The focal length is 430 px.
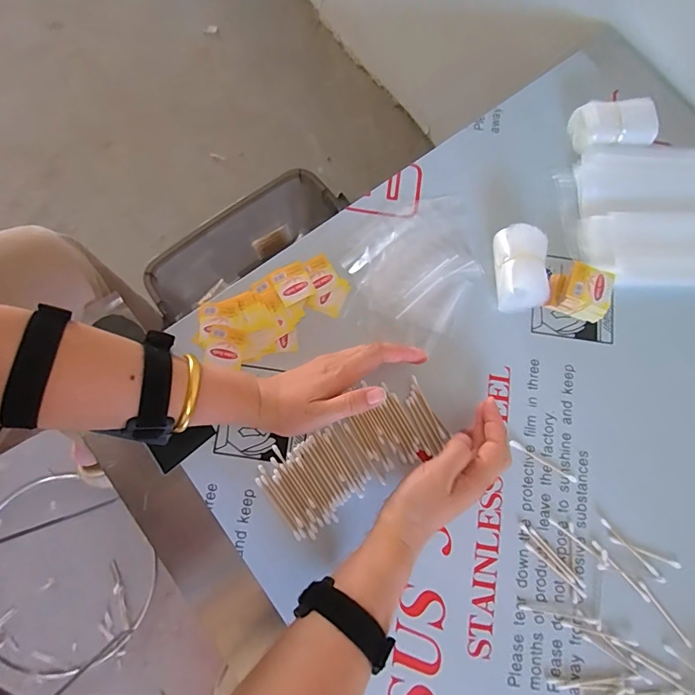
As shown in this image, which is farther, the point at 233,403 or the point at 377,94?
the point at 377,94

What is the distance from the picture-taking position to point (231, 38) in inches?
39.97

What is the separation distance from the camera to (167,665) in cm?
78.4

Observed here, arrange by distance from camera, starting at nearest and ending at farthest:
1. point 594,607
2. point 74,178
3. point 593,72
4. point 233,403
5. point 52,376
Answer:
point 52,376 < point 233,403 < point 594,607 < point 593,72 < point 74,178

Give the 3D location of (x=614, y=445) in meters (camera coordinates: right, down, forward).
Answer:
(0.274, 0.101, 0.444)

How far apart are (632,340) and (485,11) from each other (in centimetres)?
67.8

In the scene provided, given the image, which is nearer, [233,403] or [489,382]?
[233,403]

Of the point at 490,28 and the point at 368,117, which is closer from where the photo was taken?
the point at 490,28

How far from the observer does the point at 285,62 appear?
1018mm

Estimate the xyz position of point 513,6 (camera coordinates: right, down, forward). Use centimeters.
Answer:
(28.9, -59.2, 75.1)

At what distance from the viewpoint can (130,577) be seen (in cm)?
81.5

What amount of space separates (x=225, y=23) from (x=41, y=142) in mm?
503

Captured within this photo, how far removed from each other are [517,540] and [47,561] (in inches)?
33.50

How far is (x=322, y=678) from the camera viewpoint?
10.90 inches

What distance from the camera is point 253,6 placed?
1.037m

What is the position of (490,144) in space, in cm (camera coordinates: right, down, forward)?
(16.7, -23.8, 50.6)

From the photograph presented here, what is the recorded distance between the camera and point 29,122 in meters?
0.980

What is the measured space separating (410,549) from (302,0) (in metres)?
1.226

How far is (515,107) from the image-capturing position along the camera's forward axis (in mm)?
512

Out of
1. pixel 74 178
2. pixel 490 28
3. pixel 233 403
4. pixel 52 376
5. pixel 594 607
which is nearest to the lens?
pixel 52 376

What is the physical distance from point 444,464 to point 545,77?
48.0 cm

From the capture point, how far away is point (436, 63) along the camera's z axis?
89.4cm

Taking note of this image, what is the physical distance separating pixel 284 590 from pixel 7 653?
73.3 cm
